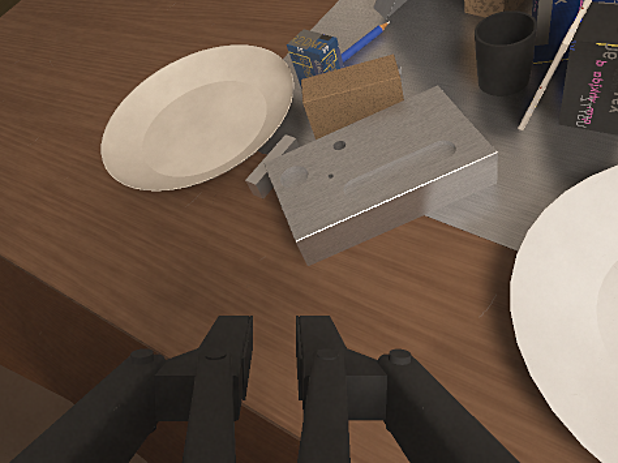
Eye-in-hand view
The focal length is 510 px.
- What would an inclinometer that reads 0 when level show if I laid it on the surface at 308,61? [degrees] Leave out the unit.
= 90
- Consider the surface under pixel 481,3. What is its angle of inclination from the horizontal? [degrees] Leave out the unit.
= 90
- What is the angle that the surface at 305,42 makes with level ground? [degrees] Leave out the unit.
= 2
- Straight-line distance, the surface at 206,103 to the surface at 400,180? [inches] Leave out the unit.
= 10.9
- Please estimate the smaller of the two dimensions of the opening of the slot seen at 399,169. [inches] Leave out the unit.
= 0.8
